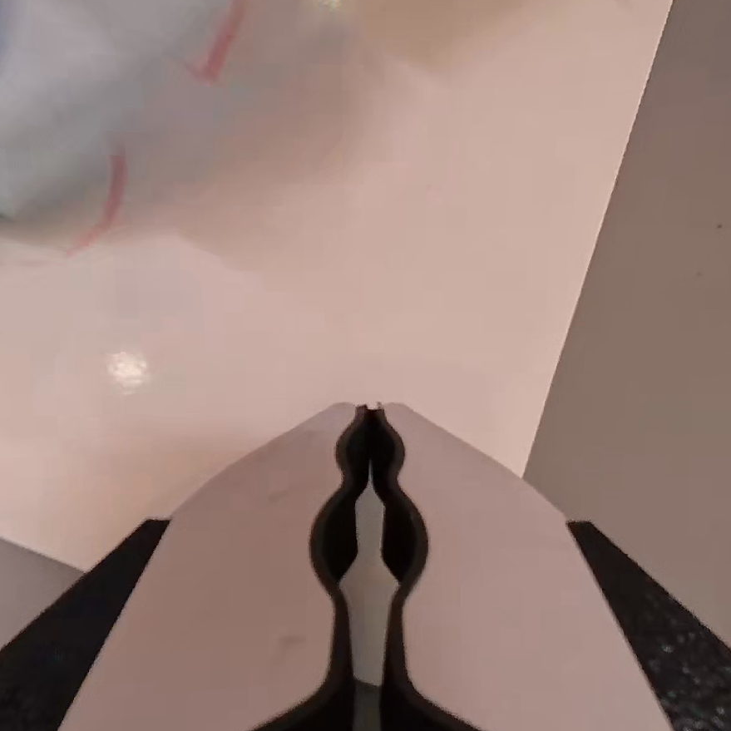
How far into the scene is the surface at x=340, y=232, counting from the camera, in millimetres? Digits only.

158

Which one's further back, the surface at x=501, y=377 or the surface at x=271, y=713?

surface at x=501, y=377

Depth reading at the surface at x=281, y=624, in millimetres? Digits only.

75

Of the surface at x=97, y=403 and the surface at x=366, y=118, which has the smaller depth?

surface at x=97, y=403

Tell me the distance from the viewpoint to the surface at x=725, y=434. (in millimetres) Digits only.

204

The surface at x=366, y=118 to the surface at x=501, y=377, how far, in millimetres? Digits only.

69

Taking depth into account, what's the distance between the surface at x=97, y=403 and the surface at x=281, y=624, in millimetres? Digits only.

67

